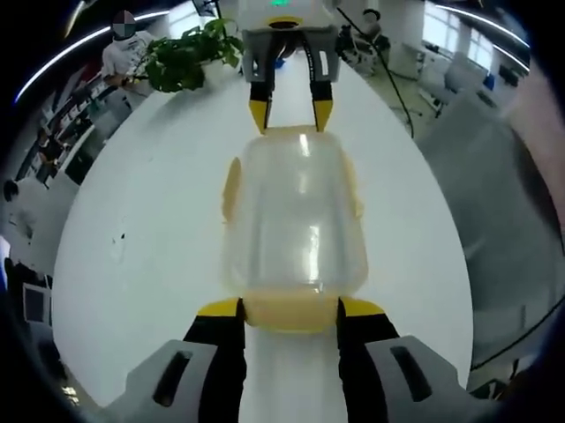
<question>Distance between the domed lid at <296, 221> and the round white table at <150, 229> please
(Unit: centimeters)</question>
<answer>25.5 centimeters</answer>
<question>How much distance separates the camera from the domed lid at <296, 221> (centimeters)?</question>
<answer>18.1 centimeters</answer>
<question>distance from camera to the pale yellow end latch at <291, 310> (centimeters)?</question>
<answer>10.1 centimeters</answer>
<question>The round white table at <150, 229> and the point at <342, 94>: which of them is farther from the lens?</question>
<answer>the point at <342, 94></answer>
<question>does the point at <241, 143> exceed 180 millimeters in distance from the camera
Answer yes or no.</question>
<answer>yes</answer>
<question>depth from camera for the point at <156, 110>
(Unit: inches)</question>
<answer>22.3 inches</answer>
